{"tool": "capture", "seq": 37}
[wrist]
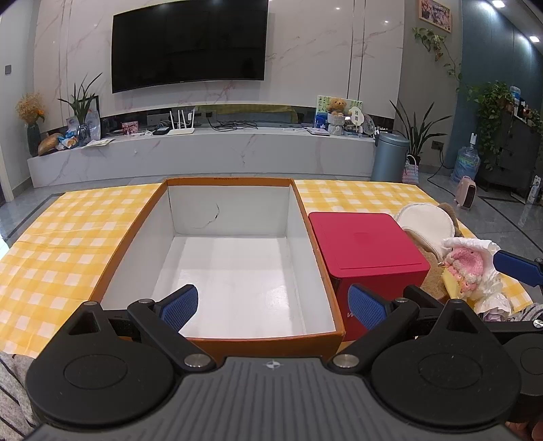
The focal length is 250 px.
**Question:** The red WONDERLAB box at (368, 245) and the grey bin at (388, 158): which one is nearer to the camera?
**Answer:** The red WONDERLAB box

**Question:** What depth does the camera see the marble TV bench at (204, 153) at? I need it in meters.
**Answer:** 1.68 m

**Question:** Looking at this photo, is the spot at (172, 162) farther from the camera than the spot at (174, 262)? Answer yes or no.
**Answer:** Yes

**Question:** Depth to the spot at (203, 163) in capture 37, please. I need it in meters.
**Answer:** 1.72 m

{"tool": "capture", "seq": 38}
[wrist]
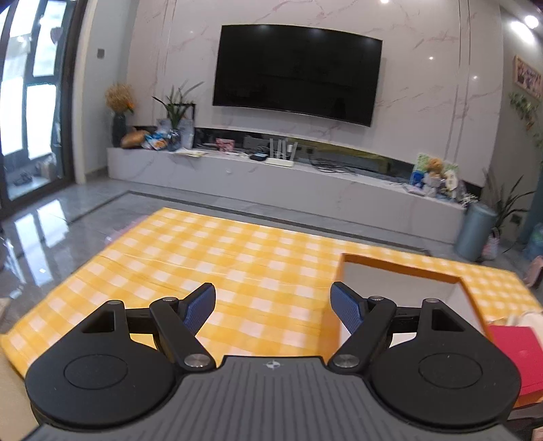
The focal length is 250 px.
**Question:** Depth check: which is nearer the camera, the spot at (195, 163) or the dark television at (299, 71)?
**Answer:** The dark television at (299, 71)

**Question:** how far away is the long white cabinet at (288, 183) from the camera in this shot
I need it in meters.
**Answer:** 1.72 m

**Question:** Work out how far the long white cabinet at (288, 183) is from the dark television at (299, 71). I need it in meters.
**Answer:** 0.80 m

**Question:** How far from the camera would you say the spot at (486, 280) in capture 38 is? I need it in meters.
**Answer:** 0.54 m

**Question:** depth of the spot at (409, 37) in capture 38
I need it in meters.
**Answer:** 1.27 m

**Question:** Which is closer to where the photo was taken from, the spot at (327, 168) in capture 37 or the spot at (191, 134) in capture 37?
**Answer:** The spot at (191, 134) in capture 37

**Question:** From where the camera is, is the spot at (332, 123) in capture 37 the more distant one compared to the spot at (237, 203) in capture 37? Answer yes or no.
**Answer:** Yes

